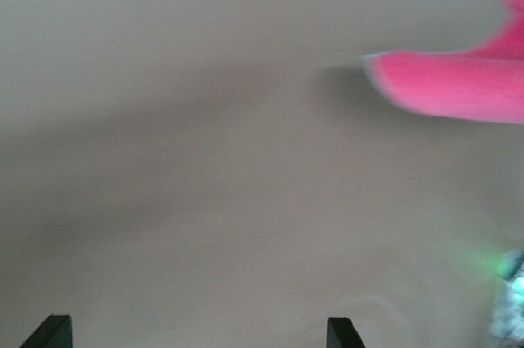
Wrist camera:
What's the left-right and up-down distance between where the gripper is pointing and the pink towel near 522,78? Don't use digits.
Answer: Right eighteen centimetres and up ten centimetres.
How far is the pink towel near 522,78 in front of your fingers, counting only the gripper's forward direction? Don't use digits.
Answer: Ten centimetres.
